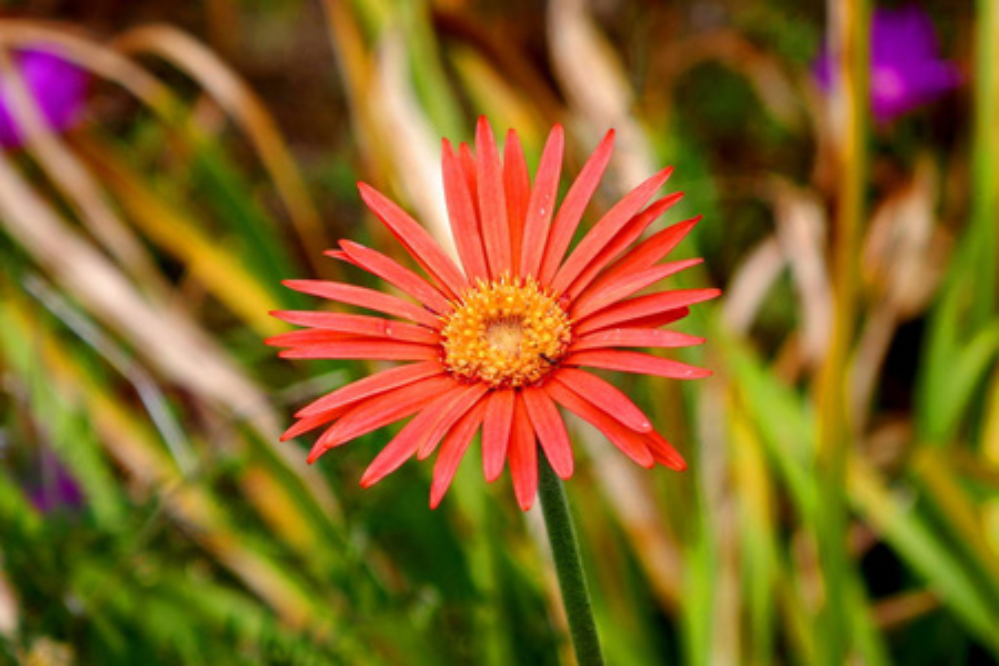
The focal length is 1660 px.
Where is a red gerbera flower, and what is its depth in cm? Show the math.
Pixel: (500, 323)
Edge pixels: (287, 434), (695, 220)
Size in pixels = sqrt((695 - 287)^2 + (434 - 220)^2) = 461 px
Actual size: about 8.0 cm
Depth = focal length * actual size / size in pixels = 1660 * 8.0 / 461 = 28.8 cm
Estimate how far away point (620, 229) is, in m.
0.285
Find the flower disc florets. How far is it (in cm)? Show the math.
Pixel: (505, 334)
Edge pixels: (445, 345), (569, 323)
Size in pixels = sqrt((569 - 445)^2 + (345 - 323)^2) = 126 px
Actual size: about 2.2 cm
Depth = focal length * actual size / size in pixels = 1660 * 2.2 / 126 = 29.0 cm
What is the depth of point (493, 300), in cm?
30.2
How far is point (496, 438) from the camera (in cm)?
26.1
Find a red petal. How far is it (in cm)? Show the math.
Pixel: (360, 325)
Edge pixels: (271, 314), (438, 336)
Size in pixels = sqrt((438 - 271)^2 + (336 - 314)^2) = 168 px
Actual size: about 2.9 cm
Depth = focal length * actual size / size in pixels = 1660 * 2.9 / 168 = 28.7 cm
